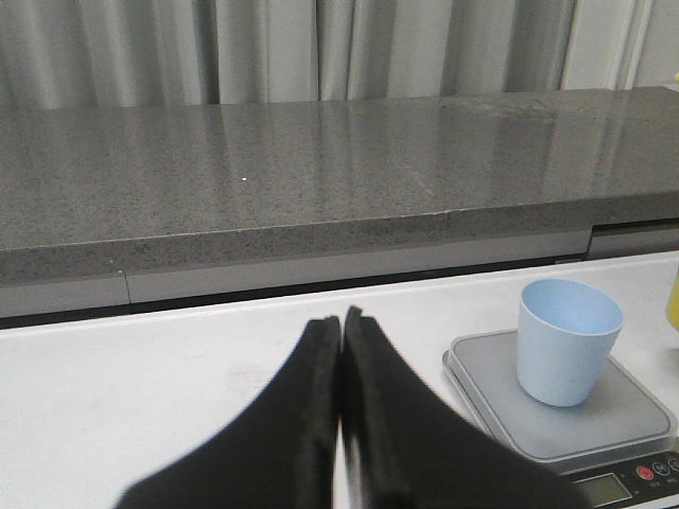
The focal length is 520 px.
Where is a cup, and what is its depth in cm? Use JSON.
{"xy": [569, 320], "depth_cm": 42.9}
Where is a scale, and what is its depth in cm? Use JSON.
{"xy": [611, 442], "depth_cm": 38.9}
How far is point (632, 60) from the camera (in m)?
1.258
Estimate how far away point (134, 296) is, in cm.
59.1
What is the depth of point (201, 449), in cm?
6.8
